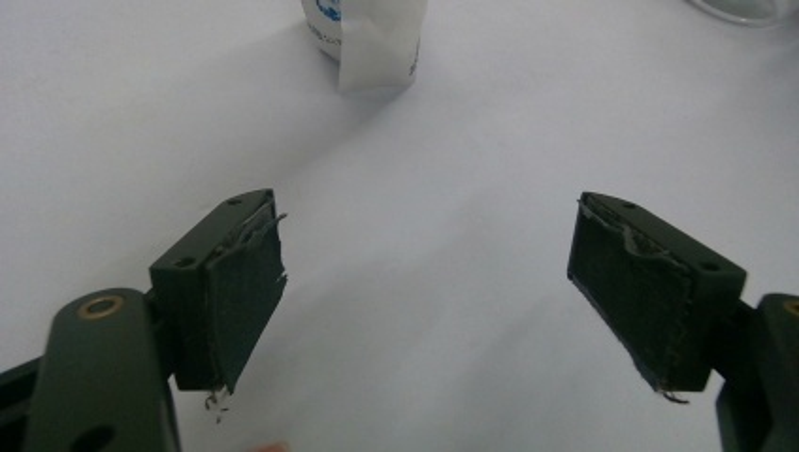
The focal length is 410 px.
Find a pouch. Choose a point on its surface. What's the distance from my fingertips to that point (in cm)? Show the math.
Where the fingertips would meet: at (417, 208), depth ≈ 10.8 cm
Pouch: at (366, 38), depth ≈ 14.2 cm
Forward = object depth − fingertip depth = 14.2 − 10.8 = 3.4 cm
Right of the fingertips ≈ -1.6 cm
Down from the fingertips ≈ -6.1 cm
Straight-line distance = √(forward² + right² + down²) = √(3.4² + (-1.6)² + (-6.1)²) = 7.2 cm
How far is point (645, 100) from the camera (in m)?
0.194
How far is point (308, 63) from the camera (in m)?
0.172
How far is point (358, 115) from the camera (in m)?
0.162
